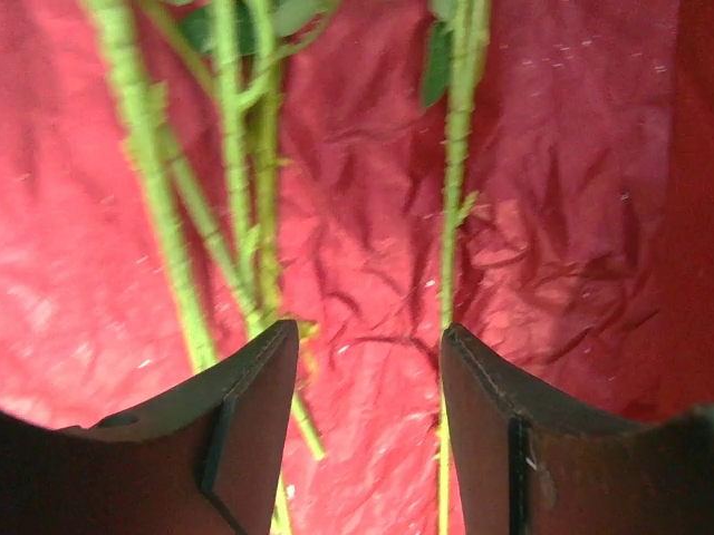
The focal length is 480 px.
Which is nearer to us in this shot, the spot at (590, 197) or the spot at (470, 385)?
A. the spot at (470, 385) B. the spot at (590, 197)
A.
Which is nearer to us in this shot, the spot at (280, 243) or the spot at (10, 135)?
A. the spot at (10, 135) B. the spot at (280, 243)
A.
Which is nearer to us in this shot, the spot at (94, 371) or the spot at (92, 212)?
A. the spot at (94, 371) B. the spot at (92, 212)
B.
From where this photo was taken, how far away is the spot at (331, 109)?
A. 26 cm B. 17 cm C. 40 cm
B.
